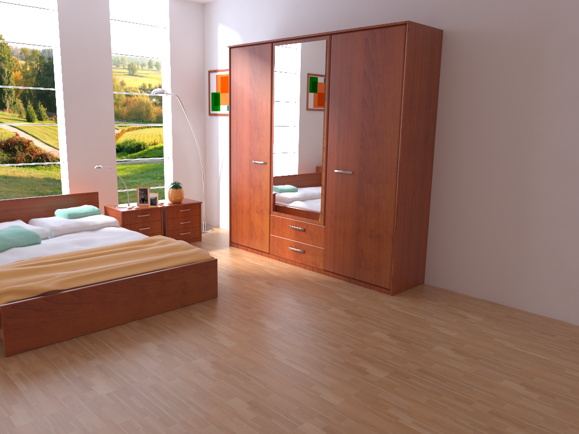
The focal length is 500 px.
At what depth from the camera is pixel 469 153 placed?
147 inches

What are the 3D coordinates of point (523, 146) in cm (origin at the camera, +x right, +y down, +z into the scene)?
(161, -48, 345)

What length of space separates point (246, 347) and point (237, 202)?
232cm

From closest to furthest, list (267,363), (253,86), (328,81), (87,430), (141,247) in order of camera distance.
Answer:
(87,430) → (267,363) → (141,247) → (328,81) → (253,86)

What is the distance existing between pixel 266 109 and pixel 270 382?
274 cm

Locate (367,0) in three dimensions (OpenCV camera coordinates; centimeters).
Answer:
(66, -182, 421)

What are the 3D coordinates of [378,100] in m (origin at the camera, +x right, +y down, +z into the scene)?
(0.66, -0.86, 3.70)

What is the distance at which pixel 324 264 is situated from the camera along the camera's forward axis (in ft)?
14.1

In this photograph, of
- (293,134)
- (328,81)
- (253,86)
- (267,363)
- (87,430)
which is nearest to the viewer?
(87,430)

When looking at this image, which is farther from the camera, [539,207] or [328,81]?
[328,81]

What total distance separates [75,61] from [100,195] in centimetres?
134

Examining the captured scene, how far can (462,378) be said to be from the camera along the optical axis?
2.62 m

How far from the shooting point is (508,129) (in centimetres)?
351

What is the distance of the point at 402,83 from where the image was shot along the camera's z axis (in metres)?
3.55

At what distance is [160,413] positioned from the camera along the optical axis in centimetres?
225

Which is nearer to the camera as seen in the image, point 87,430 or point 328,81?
point 87,430

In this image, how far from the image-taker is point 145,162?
7480mm

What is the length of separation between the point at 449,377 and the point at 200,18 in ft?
15.8

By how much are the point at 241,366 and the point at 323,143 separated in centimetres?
209

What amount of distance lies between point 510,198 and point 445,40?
1270 millimetres

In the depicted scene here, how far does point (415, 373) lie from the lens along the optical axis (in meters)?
2.66

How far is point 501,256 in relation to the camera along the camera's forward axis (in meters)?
3.65

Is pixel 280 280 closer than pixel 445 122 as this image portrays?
No
